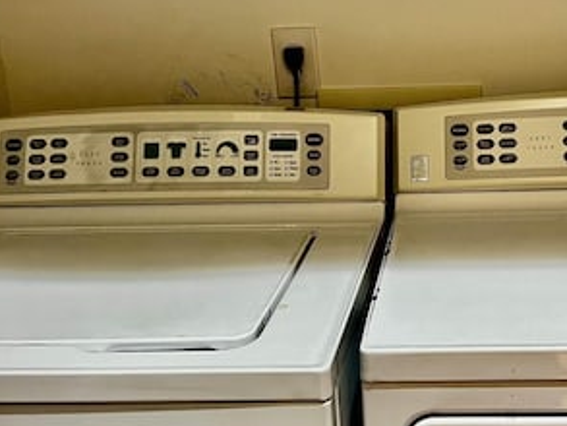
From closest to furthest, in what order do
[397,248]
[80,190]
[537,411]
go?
[537,411]
[397,248]
[80,190]

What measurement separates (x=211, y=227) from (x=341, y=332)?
50 cm

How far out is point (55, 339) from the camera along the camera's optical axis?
1.14 meters

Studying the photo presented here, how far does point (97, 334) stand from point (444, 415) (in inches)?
16.7

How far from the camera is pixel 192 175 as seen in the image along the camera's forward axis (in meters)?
1.56

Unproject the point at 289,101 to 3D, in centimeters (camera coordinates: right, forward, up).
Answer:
(1, 176, 21)

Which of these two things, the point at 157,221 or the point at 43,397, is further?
the point at 157,221

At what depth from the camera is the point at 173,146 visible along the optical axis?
1573mm

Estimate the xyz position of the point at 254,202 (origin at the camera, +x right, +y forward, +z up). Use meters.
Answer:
(-0.05, 1.53, 0.02)

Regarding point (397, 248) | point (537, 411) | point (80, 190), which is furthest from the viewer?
point (80, 190)

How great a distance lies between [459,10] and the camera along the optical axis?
166 centimetres

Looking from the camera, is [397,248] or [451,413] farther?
[397,248]

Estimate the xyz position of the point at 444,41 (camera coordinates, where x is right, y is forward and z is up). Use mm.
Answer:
(295, 1679, 316)

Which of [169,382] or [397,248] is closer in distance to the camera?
[169,382]

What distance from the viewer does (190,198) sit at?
1.55 m

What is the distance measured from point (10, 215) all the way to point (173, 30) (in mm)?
455

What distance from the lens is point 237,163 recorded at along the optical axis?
1.55m

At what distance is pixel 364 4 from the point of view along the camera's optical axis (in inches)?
66.5

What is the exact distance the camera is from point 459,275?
4.00 feet

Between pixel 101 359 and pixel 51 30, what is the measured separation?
3.08 ft

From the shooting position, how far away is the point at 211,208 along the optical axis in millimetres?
1545

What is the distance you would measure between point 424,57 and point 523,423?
861 mm

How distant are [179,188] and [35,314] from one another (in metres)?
0.40
